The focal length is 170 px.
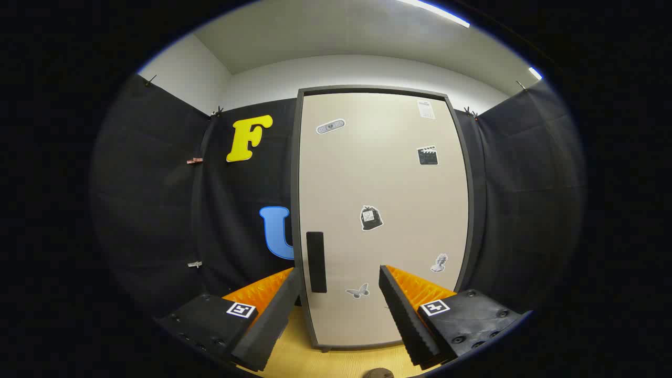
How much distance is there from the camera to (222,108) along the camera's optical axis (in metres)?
0.798

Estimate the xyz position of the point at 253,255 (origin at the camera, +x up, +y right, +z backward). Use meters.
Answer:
(-0.361, -0.460, -0.777)

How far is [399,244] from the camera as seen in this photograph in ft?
0.980

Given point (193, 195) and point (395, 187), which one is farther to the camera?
point (193, 195)

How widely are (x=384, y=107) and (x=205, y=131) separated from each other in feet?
3.596

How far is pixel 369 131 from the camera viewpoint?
1.037 feet

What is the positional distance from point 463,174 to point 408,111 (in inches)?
7.81

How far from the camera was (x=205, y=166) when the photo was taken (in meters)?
0.775

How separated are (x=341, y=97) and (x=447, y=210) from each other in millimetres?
355

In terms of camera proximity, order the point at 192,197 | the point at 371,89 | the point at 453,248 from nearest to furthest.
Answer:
1. the point at 453,248
2. the point at 371,89
3. the point at 192,197

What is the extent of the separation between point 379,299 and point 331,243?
18.0cm

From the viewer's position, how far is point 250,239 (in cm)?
78.4

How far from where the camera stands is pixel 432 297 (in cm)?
7.8

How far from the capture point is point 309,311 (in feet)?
0.977

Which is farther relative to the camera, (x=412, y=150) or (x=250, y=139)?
(x=250, y=139)

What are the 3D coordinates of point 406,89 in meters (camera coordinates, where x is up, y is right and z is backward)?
(0.294, 0.159, -0.316)

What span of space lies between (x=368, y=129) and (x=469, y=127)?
95.6 cm

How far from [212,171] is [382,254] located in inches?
38.78

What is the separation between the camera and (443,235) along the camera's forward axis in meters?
0.294

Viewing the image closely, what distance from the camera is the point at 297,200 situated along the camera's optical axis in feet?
1.022

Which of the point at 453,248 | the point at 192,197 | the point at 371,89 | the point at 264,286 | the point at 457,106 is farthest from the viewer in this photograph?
the point at 457,106

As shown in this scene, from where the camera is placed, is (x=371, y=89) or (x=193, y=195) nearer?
(x=371, y=89)

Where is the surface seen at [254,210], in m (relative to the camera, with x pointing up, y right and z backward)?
(-0.086, -0.436, -0.793)
